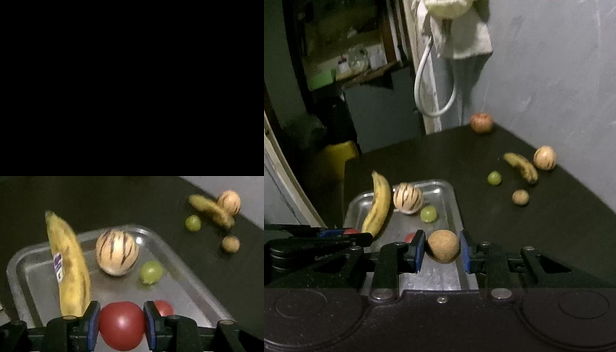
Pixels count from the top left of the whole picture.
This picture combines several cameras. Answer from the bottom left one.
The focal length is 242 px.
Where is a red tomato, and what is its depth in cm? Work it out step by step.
Pixel: (122, 325)
Opposite edges: (122, 301), (122, 351)
Span in pixels = 351 - 301 = 50 px
Physical span ≈ 3.0 cm
Distance = focal length × physical span / span in pixels = 242 × 3.0 / 50 = 14.5 cm
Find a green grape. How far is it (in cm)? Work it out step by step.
Pixel: (151, 272)
Opposite edges: (141, 281), (160, 262)
Span in pixels = √((160 - 141)² + (281 - 262)²) = 27 px
Physical span ≈ 3.2 cm
Distance = focal length × physical span / span in pixels = 242 × 3.2 / 27 = 28.7 cm
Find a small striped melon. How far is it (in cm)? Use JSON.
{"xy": [230, 201], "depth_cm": 43.8}
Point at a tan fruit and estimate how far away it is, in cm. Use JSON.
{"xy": [230, 243], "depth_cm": 35.4}
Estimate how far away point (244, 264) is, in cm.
36.0
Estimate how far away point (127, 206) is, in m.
0.414
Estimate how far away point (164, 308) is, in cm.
23.7
